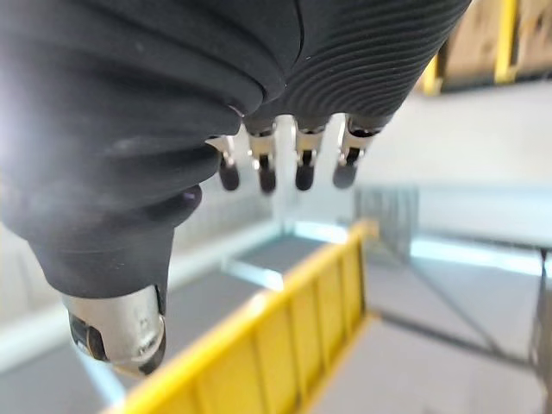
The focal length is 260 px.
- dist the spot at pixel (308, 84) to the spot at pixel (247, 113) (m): 0.02
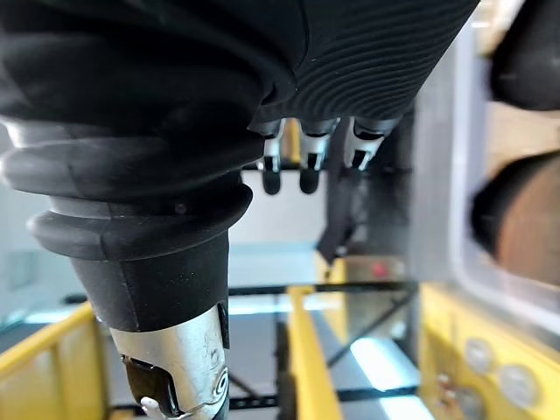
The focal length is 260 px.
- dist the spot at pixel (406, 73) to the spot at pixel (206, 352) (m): 0.10
